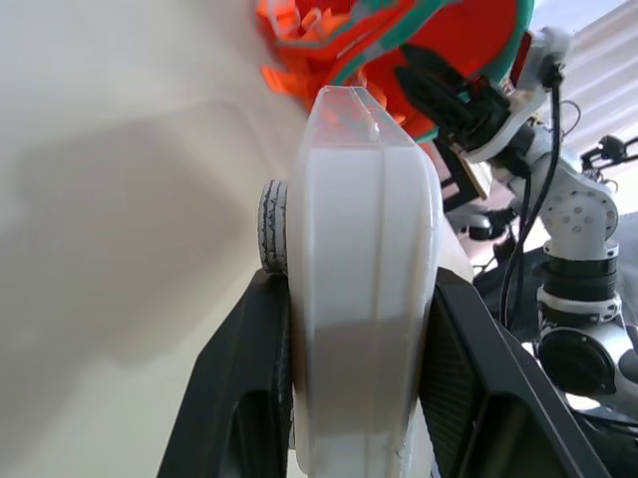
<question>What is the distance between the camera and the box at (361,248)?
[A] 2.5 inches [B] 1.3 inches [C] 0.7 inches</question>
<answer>[A]</answer>
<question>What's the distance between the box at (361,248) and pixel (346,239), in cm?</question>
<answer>0.3 centimeters.</answer>
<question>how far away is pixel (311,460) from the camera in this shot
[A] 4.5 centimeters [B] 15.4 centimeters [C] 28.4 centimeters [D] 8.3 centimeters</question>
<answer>[D]</answer>
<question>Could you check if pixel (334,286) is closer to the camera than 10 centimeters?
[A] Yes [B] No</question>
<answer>[A]</answer>
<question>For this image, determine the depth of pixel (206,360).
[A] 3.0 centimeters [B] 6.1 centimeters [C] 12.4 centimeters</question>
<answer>[B]</answer>
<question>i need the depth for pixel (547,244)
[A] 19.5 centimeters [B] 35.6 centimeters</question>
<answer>[B]</answer>
